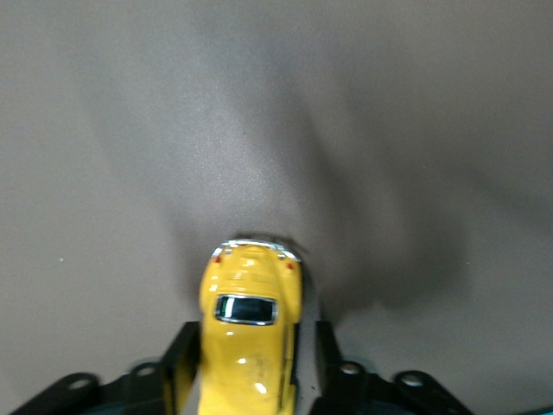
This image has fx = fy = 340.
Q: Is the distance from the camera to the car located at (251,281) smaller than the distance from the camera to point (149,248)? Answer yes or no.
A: Yes.
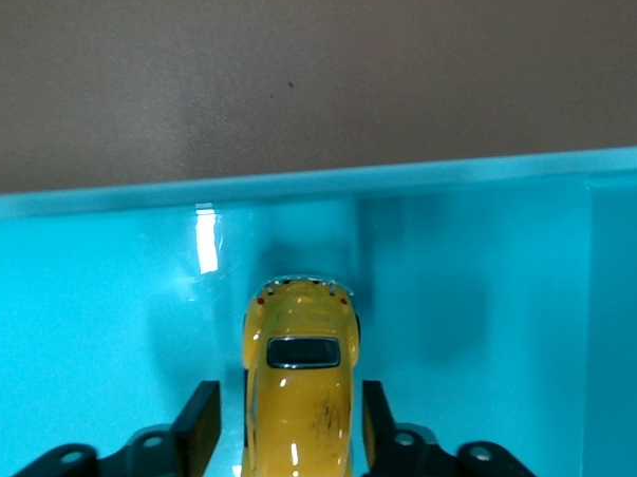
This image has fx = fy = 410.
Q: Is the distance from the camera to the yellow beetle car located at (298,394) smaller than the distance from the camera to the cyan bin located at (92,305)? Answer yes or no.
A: Yes.
